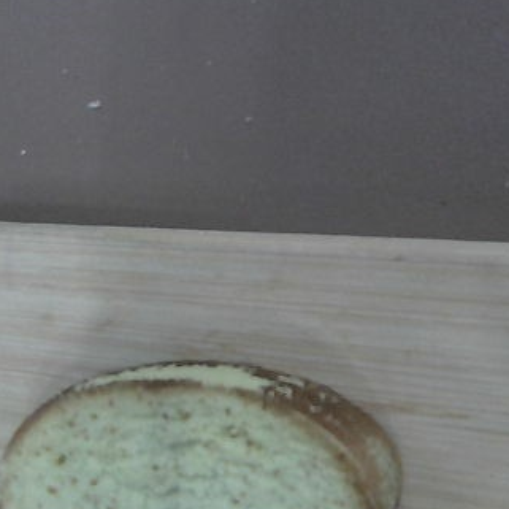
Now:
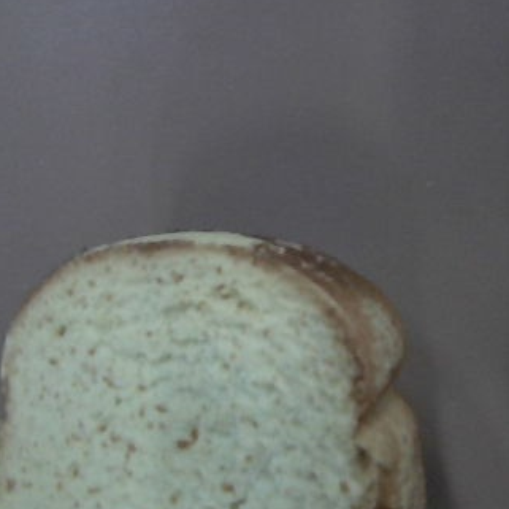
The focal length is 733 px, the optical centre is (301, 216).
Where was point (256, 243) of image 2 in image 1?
moved
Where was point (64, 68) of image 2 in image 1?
out of view
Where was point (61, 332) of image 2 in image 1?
moved
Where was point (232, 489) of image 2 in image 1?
out of view
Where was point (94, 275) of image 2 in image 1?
moved
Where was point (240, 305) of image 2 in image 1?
moved
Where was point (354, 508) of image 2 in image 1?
out of view
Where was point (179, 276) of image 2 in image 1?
moved
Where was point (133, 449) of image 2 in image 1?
moved
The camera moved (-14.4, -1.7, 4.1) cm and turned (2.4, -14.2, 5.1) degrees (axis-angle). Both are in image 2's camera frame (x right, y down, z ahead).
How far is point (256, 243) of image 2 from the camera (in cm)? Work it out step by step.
In image 1: it moved, so can't triangulate
Depth by eye ≈ 16.0 cm
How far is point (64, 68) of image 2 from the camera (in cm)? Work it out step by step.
In image 1: out of view, so can't triangulate
Depth by eye ≈ 34.9 cm
